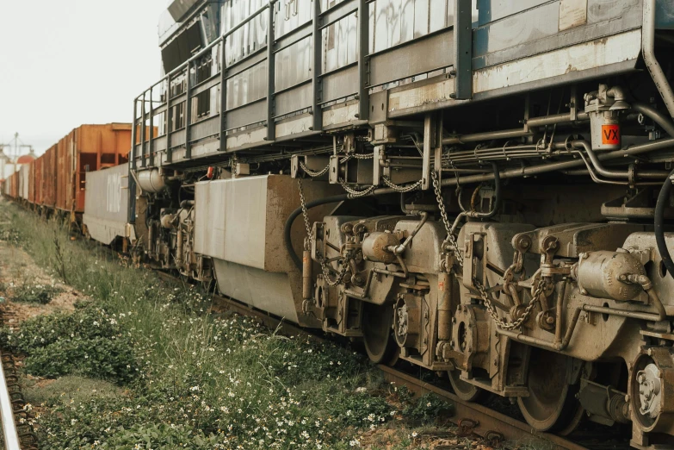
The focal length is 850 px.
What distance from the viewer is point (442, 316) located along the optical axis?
626cm

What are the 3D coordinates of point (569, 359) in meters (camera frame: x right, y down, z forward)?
(1.55, 0.89, 5.67)

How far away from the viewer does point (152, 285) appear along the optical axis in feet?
44.5

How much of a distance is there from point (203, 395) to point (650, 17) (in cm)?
426

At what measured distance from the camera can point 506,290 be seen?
5.38m

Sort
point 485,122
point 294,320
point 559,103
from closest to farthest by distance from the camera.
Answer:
point 559,103
point 485,122
point 294,320

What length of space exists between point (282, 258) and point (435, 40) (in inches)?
153

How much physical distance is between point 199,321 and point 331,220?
2.55 meters

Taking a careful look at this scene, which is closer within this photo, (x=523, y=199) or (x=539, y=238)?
(x=539, y=238)

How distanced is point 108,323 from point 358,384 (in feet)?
9.54

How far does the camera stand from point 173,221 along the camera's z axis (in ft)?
48.5

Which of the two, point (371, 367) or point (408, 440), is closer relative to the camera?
point (408, 440)

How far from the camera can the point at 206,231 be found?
1166 centimetres

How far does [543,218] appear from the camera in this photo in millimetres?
6500

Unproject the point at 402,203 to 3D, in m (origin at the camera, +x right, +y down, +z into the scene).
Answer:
(0.57, -0.18, 7.42)

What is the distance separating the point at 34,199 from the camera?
129ft

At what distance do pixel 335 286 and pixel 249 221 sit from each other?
1728mm

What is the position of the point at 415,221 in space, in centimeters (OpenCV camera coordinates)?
(65, -2, 700)

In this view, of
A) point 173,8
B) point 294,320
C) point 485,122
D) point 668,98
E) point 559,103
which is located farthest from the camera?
point 173,8

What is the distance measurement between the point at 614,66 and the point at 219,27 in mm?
10516

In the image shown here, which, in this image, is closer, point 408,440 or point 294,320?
point 408,440

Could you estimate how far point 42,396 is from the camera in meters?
6.83

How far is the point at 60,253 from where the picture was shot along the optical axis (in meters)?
15.4
